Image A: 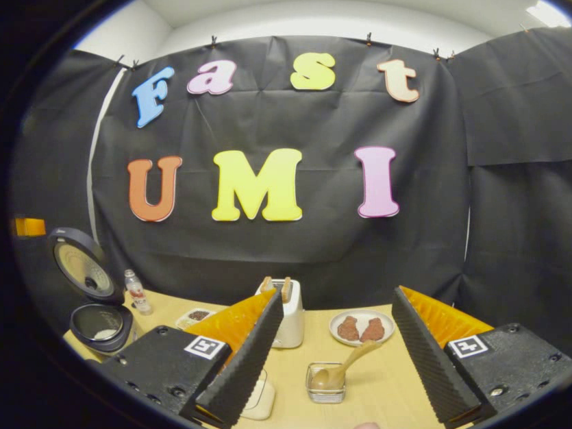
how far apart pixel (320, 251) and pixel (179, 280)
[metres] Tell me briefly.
About 0.636 meters.

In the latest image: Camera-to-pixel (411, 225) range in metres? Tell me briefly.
Close to 0.787 meters.

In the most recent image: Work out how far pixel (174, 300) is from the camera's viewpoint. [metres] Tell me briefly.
Estimated at 0.757 meters.

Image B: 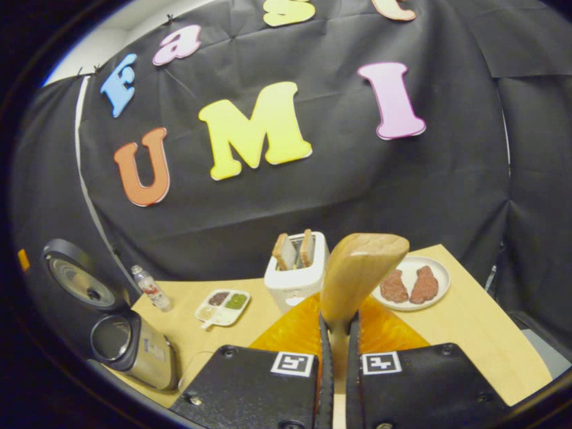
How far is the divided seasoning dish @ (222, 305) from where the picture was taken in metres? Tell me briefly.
Roughly 0.572 meters from the viewpoint.

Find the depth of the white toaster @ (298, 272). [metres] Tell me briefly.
Its depth is about 0.412 meters.

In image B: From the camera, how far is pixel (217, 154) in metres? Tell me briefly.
Approximately 0.707 meters.

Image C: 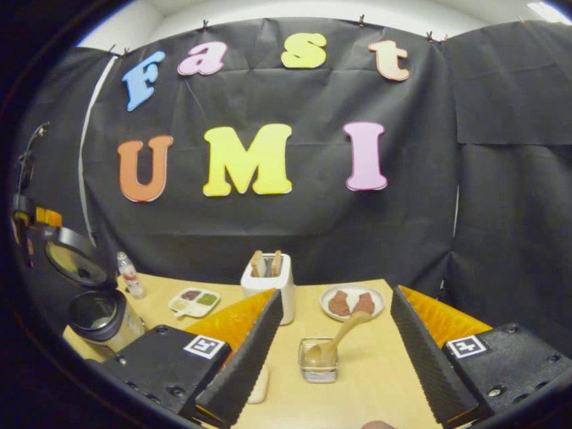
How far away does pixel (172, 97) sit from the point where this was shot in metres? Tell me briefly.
Maybe 0.758 meters.

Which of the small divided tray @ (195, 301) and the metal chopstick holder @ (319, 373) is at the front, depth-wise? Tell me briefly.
The metal chopstick holder is closer to the camera.

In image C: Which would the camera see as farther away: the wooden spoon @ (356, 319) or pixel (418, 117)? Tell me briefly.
Pixel (418, 117) is the more distant one.

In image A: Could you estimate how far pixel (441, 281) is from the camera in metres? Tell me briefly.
0.767 meters from the camera.

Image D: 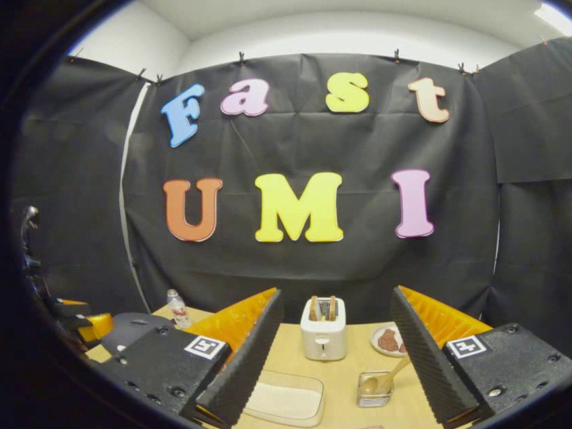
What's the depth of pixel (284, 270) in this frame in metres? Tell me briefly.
0.870 meters or so.

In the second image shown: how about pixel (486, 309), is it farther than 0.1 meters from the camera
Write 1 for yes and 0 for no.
1

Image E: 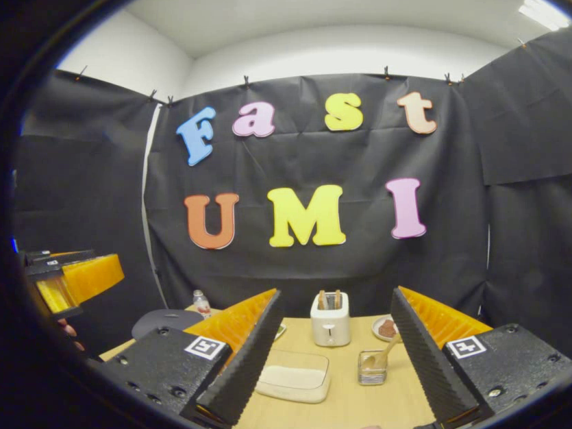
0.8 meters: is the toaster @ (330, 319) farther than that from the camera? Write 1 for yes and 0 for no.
0

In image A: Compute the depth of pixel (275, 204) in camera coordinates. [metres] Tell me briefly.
The camera is 0.843 meters from pixel (275, 204).

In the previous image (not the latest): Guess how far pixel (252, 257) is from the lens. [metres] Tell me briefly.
I'd estimate 0.894 meters.

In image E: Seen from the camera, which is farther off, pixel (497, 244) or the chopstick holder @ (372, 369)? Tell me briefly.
It's pixel (497, 244).

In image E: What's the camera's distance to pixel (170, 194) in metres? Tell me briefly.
It's 1.058 meters away.

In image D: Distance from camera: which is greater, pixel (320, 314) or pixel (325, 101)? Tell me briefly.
Pixel (325, 101) is farther.

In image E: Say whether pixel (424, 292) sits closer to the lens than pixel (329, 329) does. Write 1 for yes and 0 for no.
0

